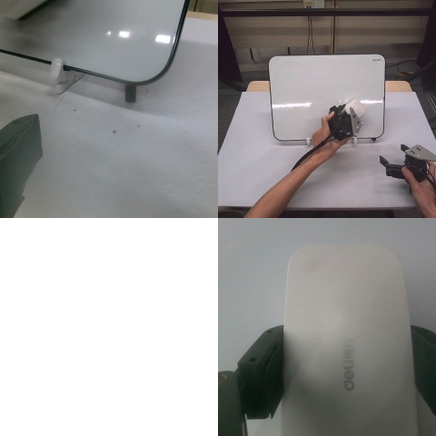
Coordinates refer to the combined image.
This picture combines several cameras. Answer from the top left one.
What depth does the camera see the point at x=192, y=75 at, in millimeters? 221 mm
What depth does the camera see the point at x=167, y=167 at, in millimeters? 144 mm
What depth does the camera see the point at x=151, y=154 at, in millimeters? 152 mm
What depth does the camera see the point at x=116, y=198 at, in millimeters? 130 mm
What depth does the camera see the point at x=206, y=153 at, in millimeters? 151 mm
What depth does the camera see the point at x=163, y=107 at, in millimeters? 188 mm
